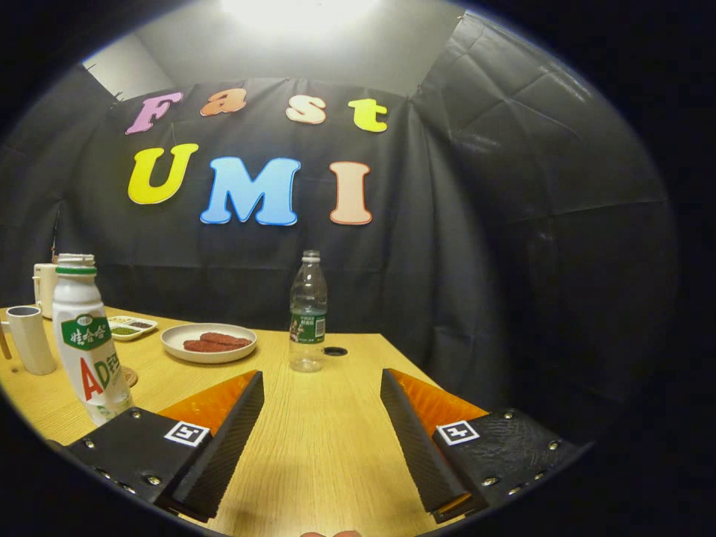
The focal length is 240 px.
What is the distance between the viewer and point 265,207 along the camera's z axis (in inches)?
31.33

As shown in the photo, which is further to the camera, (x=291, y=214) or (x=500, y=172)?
(x=291, y=214)

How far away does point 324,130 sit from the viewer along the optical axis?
876 millimetres

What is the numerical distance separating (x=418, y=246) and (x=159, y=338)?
2.827ft

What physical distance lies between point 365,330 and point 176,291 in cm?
72.4

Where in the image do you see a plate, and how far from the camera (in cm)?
[208, 343], 39.0 cm

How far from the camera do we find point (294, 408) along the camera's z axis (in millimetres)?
244

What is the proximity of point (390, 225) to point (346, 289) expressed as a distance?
32.4 cm

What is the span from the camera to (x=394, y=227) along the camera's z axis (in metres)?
0.93

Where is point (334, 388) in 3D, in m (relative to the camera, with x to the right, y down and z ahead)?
(-0.029, 0.199, 0.315)

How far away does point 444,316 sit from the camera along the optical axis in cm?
76.7

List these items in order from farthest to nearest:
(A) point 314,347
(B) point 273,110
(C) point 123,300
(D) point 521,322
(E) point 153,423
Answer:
(B) point 273,110, (C) point 123,300, (D) point 521,322, (A) point 314,347, (E) point 153,423

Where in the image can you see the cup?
[29, 339]

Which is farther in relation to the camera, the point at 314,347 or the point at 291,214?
the point at 291,214

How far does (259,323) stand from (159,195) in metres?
0.71

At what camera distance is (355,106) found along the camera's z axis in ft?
3.04

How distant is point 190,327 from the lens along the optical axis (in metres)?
0.44

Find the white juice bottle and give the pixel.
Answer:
(85, 339)

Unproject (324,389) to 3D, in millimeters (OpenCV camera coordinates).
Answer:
(-44, 199, 308)

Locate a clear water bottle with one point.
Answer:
(307, 313)

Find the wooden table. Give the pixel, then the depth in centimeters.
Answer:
(321,447), 16.9 centimeters

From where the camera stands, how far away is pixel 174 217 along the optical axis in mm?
703
